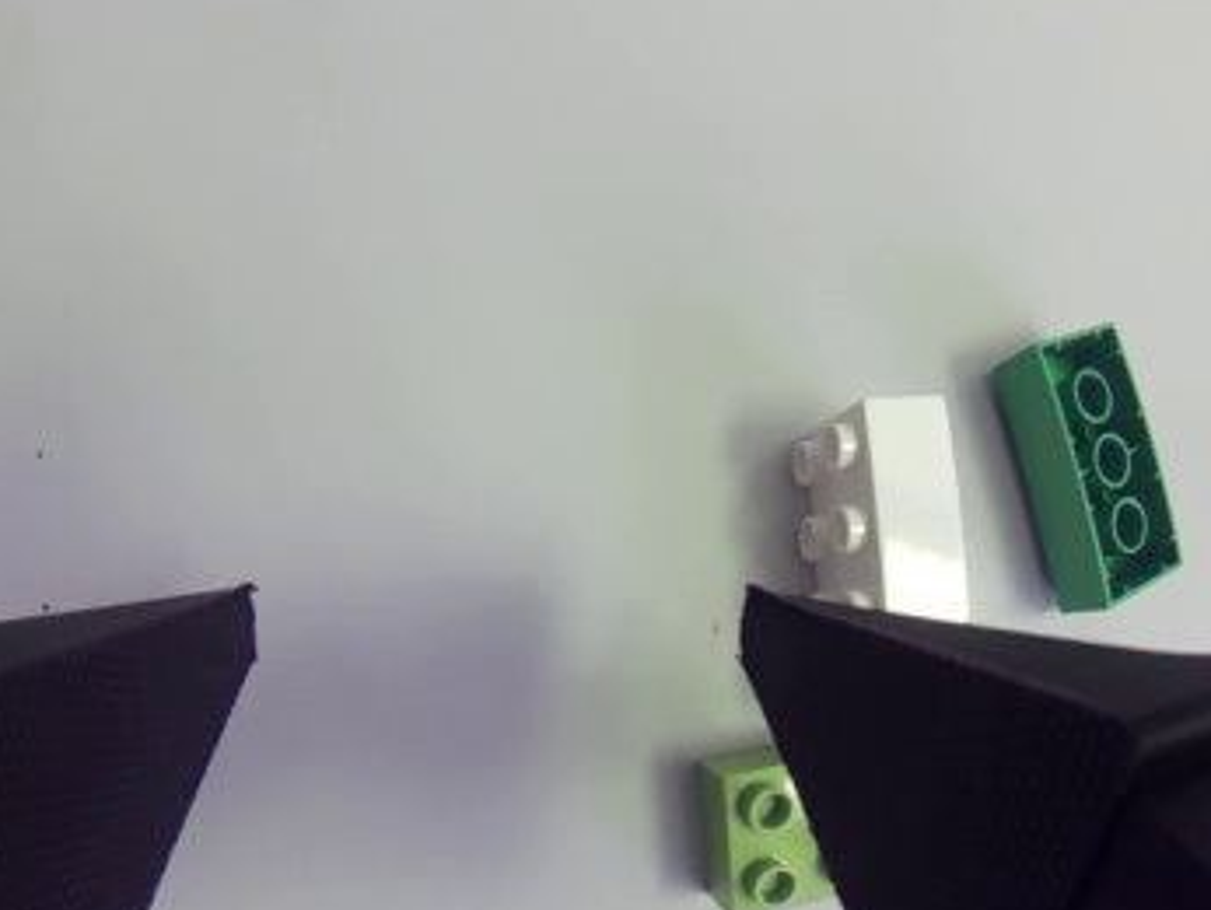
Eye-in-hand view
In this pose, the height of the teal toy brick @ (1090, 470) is 2.4 centimetres.
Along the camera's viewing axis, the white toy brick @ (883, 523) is 13.2 centimetres out.
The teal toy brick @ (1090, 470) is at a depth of 14.7 centimetres.
